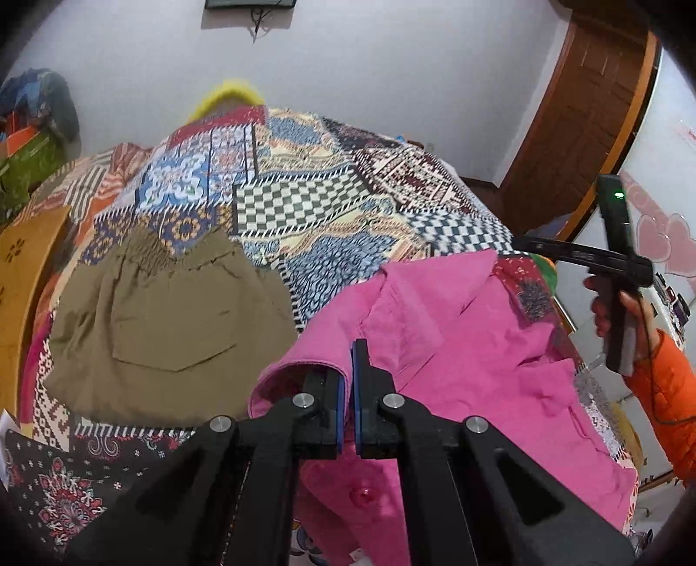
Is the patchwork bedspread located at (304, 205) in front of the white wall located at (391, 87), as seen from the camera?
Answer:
yes
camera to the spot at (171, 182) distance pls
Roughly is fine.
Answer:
34 centimeters
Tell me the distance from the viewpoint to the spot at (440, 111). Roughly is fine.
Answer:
138 centimeters
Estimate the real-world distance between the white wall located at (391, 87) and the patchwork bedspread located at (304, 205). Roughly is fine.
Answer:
128 centimeters
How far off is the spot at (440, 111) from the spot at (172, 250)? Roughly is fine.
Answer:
171 centimeters
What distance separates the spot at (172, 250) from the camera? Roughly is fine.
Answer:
28 centimeters
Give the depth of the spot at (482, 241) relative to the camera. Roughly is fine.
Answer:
35 centimeters
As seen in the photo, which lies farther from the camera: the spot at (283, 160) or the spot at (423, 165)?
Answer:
the spot at (423, 165)
